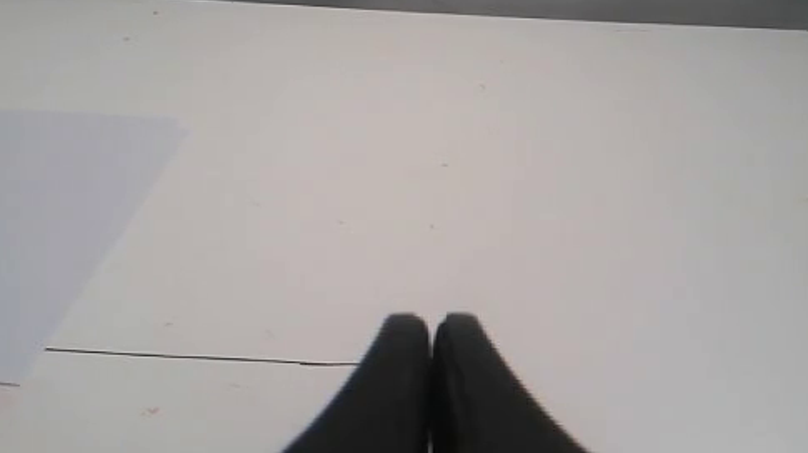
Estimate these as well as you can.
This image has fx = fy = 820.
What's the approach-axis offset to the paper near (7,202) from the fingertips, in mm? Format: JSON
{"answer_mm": 308}
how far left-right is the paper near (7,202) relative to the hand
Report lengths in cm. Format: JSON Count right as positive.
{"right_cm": -21.5}
